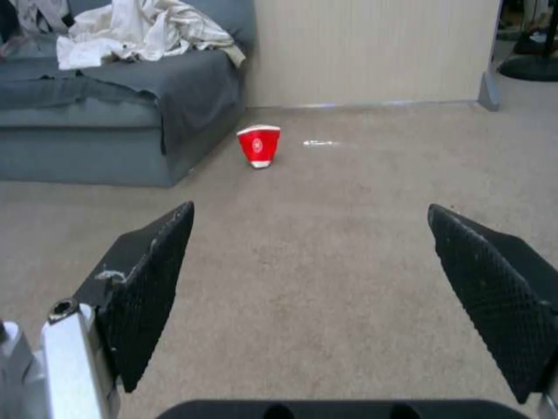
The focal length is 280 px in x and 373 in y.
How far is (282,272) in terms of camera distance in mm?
598

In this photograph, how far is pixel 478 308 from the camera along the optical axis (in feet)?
0.312

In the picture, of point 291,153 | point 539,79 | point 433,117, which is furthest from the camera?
point 539,79

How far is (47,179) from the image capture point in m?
1.052

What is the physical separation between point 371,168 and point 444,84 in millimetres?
726

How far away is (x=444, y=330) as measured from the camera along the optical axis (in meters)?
0.482

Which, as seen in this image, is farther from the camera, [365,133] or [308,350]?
[365,133]

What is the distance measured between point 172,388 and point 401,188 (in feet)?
2.344

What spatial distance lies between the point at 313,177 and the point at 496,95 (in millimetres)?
969

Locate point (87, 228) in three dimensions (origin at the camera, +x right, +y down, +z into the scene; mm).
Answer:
(-536, 34, 788)

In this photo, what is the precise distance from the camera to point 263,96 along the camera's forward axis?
5.016ft

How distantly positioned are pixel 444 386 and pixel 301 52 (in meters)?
1.289

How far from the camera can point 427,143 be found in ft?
3.449

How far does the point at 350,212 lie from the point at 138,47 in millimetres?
910

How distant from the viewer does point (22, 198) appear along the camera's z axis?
964 mm

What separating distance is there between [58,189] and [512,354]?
125.0 centimetres

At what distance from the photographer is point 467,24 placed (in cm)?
124.3

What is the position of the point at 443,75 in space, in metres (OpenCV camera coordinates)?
(0.783, -0.487, 1.330)

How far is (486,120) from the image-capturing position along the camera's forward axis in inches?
45.98

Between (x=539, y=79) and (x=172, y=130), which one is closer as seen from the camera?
(x=172, y=130)

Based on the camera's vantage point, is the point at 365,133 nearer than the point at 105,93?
No

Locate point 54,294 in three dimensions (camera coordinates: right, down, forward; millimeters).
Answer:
(-485, 133, 608)

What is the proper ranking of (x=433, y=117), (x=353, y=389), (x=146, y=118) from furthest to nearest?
1. (x=433, y=117)
2. (x=146, y=118)
3. (x=353, y=389)
